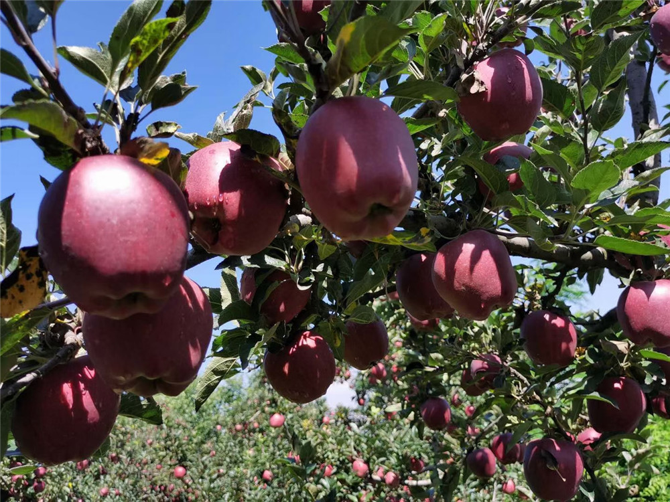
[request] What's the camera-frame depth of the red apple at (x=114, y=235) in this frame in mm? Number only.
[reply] 401
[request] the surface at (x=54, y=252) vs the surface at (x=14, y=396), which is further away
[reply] surface at (x=14, y=396)
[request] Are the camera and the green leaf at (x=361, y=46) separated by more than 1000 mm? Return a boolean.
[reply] false
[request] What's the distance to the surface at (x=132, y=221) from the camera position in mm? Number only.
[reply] 406
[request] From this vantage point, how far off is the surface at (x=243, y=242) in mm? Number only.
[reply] 520
